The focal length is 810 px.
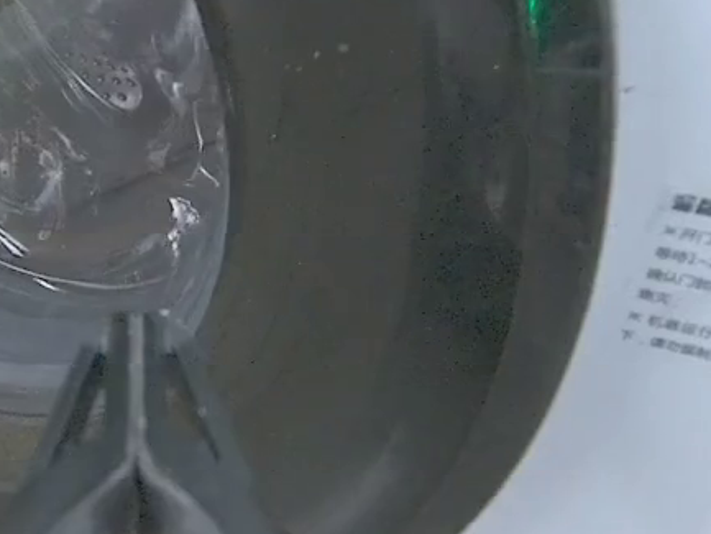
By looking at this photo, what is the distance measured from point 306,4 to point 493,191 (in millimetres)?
60

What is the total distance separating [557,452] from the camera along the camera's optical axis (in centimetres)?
27.2

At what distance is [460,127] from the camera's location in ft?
0.618

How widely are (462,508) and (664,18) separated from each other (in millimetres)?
135

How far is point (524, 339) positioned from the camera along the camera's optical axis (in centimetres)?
20.7

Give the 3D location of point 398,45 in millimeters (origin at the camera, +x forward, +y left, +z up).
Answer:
(186, -8, 48)

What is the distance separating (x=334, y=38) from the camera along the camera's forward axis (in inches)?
7.63

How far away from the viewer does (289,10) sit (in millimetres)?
196

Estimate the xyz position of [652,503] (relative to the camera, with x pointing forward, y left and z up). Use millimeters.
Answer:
(273, -87, -72)

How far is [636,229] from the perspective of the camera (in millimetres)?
226

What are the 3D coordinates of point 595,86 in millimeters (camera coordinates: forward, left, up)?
(177, -45, 35)

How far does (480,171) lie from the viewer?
0.191 m

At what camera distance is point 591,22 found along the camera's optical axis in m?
0.174

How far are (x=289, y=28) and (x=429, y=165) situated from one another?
4.6 cm

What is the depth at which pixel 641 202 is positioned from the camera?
0.222 m
